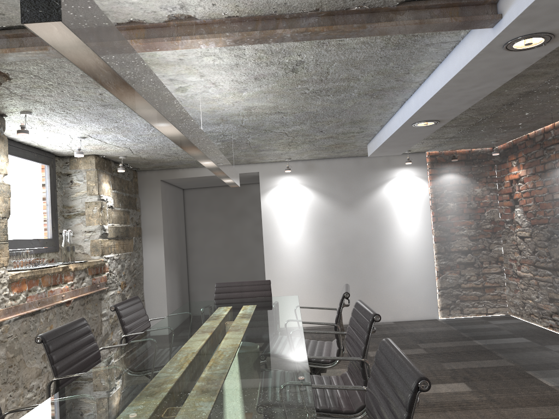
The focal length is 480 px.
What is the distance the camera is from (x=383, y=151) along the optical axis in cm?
513

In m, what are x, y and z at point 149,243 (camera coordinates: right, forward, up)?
(-1.68, 6.28, -0.44)

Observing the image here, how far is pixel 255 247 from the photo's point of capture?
7.62 meters

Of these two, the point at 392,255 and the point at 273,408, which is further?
the point at 392,255

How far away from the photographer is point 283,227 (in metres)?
6.26

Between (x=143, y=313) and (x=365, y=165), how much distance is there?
12.3 ft

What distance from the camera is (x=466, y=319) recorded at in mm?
5191

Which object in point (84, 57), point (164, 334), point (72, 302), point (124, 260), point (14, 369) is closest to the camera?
point (84, 57)

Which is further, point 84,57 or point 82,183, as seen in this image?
point 82,183

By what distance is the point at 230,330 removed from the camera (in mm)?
2669

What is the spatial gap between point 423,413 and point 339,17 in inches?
97.8

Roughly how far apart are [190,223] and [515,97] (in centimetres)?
519

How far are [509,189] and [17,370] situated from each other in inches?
156

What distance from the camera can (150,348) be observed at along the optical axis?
2.35 m

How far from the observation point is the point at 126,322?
312 centimetres

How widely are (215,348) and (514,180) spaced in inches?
113

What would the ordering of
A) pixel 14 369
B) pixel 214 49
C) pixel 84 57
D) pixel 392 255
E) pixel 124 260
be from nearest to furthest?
pixel 84 57 → pixel 214 49 → pixel 14 369 → pixel 124 260 → pixel 392 255

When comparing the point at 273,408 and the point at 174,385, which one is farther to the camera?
the point at 174,385

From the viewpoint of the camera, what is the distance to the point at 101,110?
11.0 feet

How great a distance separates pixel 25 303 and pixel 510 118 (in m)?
3.93

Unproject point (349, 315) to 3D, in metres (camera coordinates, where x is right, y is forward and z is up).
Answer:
(0.89, 6.19, -1.35)

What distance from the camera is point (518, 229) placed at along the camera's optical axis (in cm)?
388

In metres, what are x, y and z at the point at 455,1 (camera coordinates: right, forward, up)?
(0.74, 2.03, 0.88)
